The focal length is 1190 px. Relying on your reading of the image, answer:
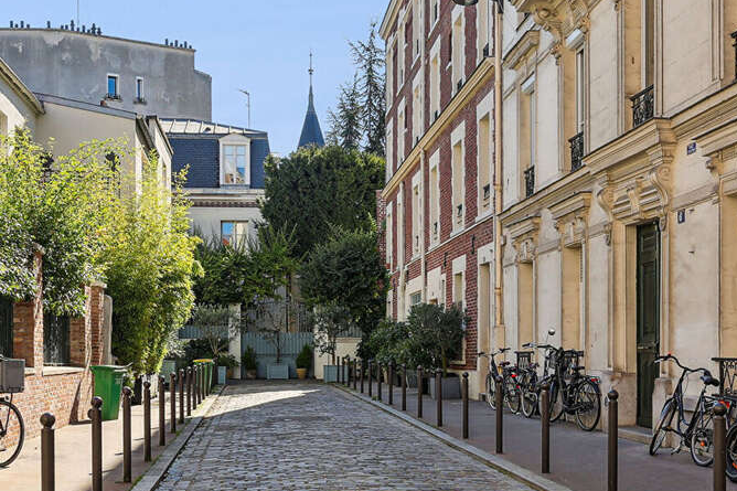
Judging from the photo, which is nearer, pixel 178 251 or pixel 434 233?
pixel 178 251

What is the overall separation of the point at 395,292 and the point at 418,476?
87.0 ft

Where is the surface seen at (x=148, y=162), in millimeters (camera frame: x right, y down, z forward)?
(-6147, -2313, 33019)

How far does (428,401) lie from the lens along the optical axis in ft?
81.4

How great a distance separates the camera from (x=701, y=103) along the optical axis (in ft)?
42.7

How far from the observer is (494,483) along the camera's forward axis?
1100 centimetres

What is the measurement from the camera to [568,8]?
1858 centimetres

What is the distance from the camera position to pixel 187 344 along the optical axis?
131 ft

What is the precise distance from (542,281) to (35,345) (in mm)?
8807

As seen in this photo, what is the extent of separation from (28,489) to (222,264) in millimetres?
32414

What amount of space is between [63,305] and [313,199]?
29788mm

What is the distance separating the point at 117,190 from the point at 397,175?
14517 millimetres

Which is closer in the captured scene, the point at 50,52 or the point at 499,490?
the point at 499,490

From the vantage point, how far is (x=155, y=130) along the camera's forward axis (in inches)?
1458

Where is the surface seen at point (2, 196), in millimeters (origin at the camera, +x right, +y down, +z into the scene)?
(-4806, -639, 15546)

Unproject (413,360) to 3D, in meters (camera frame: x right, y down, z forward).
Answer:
(1.01, 2.58, 26.92)

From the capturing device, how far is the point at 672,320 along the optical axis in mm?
14313

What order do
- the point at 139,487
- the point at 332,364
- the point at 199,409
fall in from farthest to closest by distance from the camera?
the point at 332,364
the point at 199,409
the point at 139,487

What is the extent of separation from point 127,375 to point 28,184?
5.79 meters

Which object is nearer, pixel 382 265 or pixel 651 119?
pixel 651 119

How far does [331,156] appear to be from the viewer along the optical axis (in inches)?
1876

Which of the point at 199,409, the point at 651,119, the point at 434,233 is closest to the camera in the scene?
the point at 651,119

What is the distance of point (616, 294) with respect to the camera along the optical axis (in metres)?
16.3
